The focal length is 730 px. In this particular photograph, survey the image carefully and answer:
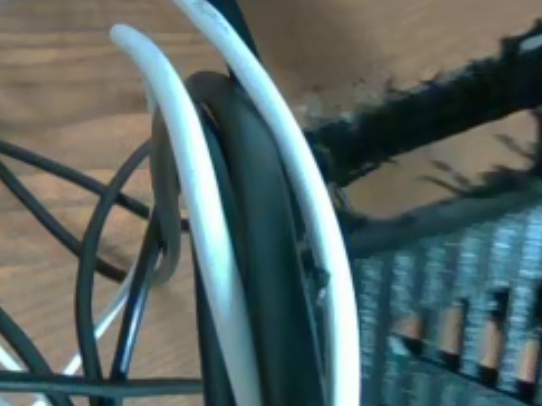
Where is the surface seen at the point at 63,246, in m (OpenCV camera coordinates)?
(-0.083, 0.018, 0.293)

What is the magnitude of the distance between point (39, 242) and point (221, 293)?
23.1 centimetres

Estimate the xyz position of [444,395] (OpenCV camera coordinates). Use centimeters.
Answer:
(2.1, 2.3, 8.5)

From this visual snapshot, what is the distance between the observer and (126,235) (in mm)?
316

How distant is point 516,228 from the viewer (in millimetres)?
76

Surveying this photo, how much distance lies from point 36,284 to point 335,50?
0.260 metres

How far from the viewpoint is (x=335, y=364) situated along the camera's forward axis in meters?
0.075

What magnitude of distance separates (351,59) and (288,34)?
0.209 ft

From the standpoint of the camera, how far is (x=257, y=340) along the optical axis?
71 millimetres

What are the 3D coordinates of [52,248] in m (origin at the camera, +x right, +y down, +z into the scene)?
(-0.086, 0.018, 0.289)

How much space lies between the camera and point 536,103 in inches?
5.21

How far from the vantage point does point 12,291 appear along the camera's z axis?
0.896ft

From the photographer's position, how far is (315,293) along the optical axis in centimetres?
7.7

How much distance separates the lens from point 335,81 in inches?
18.06

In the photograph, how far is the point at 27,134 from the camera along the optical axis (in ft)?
0.950

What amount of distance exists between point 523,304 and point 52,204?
0.788 ft

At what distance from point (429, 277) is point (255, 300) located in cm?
2.1
